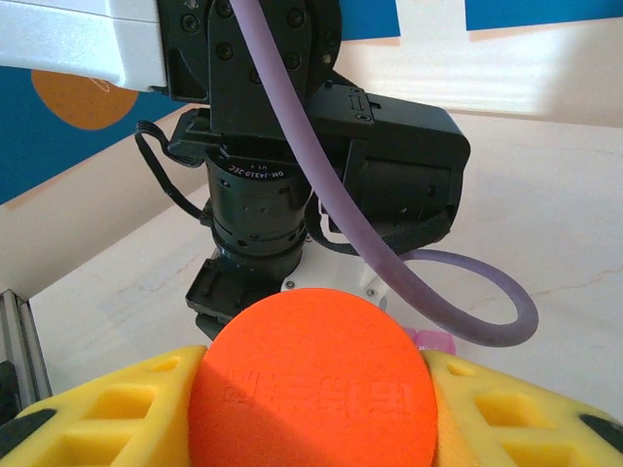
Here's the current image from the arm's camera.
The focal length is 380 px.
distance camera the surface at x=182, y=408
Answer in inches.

2.6 inches

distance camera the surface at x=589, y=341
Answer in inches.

11.6 inches

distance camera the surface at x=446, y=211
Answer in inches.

7.3 inches

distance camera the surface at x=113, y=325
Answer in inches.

19.2 inches

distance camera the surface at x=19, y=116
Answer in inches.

23.1 inches

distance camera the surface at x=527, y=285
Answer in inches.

13.8 inches

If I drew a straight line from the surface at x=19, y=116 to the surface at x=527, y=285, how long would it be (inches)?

28.6 inches

